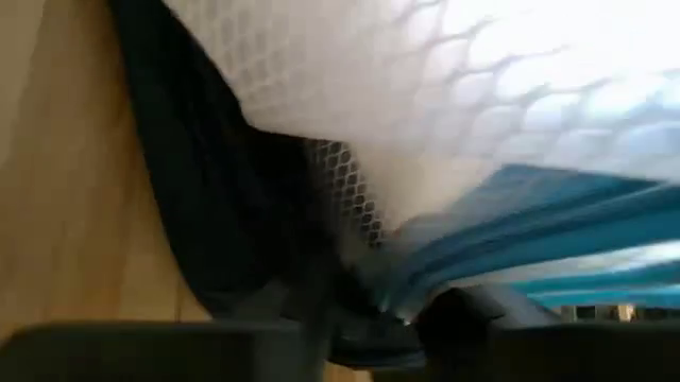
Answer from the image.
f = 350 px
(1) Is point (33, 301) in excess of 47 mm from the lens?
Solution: Yes.
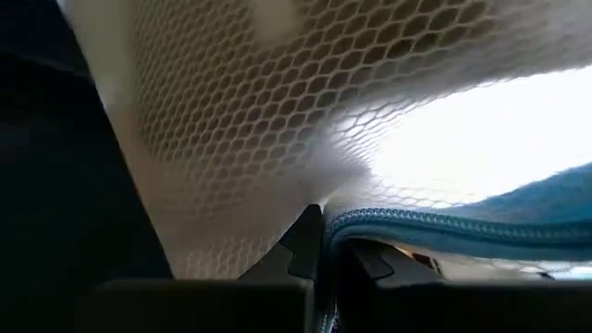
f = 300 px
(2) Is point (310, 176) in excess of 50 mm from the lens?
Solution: Yes.
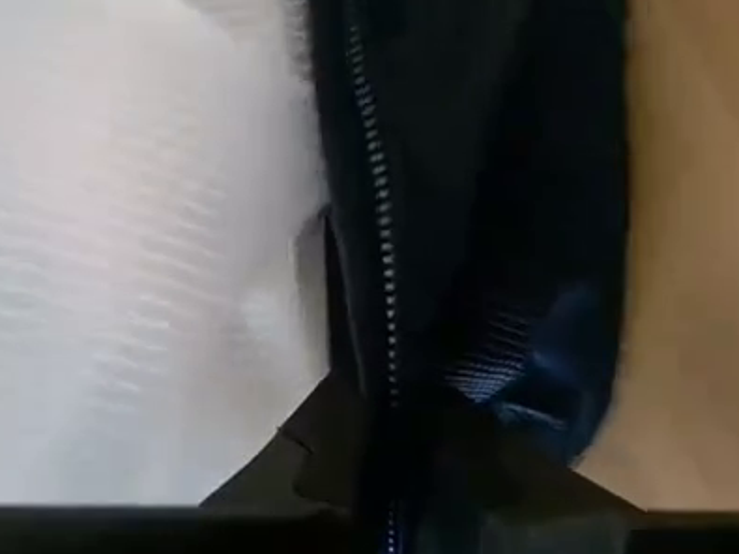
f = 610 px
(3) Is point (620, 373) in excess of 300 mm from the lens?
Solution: No.
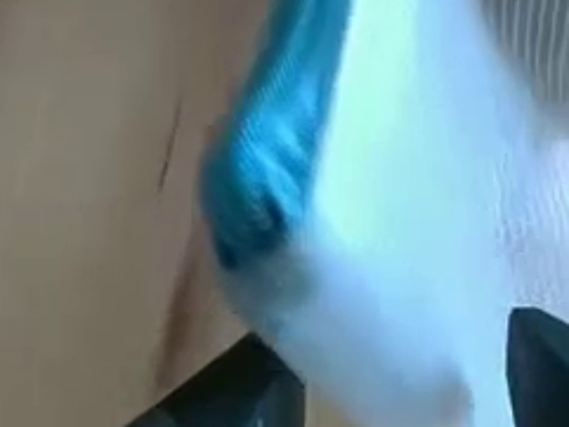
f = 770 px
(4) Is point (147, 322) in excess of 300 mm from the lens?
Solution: No.
